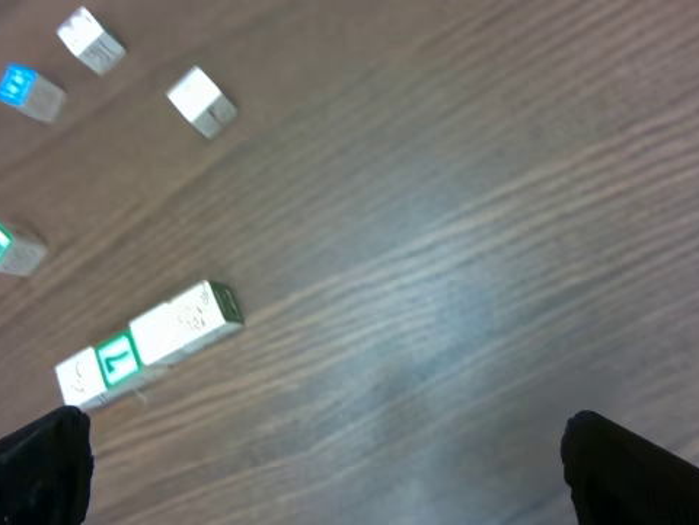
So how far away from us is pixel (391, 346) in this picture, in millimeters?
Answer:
287 mm.
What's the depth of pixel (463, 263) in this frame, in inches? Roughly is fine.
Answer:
11 in.
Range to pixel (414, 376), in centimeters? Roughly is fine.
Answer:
28 cm.
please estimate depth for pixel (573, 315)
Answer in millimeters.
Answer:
269 mm.
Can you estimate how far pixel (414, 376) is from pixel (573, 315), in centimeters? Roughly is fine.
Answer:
10 cm.
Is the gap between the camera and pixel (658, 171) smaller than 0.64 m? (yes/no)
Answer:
Yes.
